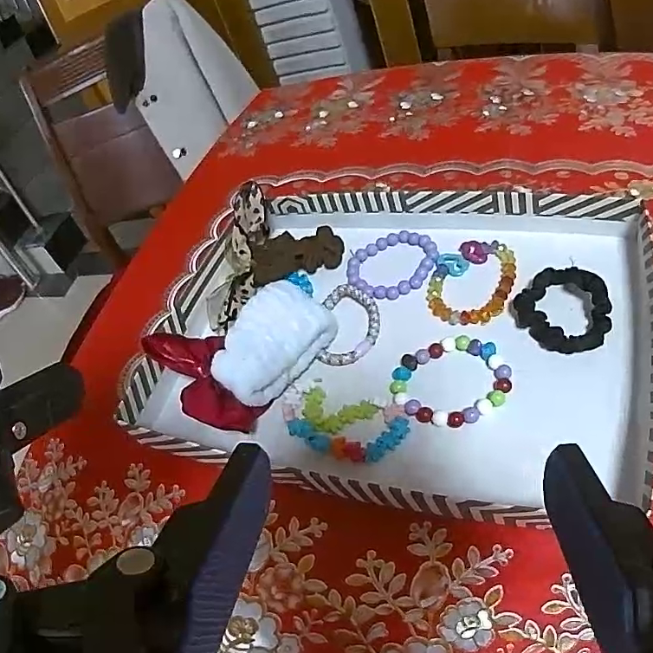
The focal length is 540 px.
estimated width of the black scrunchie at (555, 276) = 6.3 cm
